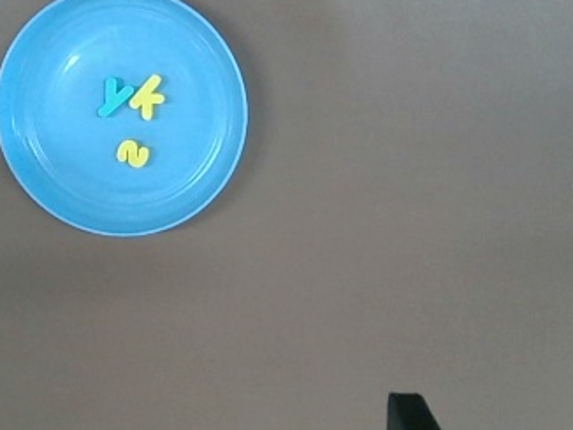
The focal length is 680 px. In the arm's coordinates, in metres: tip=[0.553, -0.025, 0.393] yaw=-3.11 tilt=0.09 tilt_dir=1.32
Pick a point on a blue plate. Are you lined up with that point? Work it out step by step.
Blue plate: pixel (72, 130)
Going straight down, the gripper lands at: (230, 148)
Offset right in the picture ≈ -0.128 m
Offset up in the picture ≈ 0.015 m
Picture right, in the arm's axes = (cos(yaw), sin(yaw)) = (cos(-3.11), sin(-3.11)) = (-1.000, -0.032)
Picture up, in the arm's axes = (-sin(yaw), cos(yaw)) = (0.032, -1.000)
Move = offset right * picture right + offset up * picture up = -0.128 * (-1.000, -0.032) + 0.015 * (0.032, -1.000) = (0.128, -0.011) m
Target = tip + move = (0.553, -0.025) + (0.128, -0.011) = (0.681, -0.036) m
Length of the move = sqrt(0.128^2 + (-0.011)^2) = 0.128 m
Lined up (within 0.02 m)? 0.128 >= 0.02, so no
